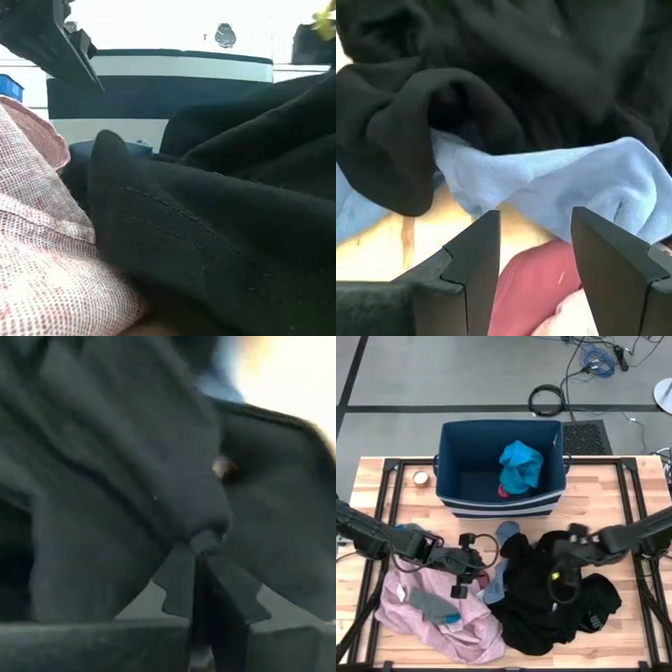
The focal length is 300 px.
- Checking alignment with the grey-blue sock seen at [585, 182]: does the arm go left or right? Tell me briefly.
- right
- Along the approach direction, how far is the grey-blue sock seen at [585, 182] past the fingertips? Give it in mm. Tell me briefly.
- Still 77 mm.
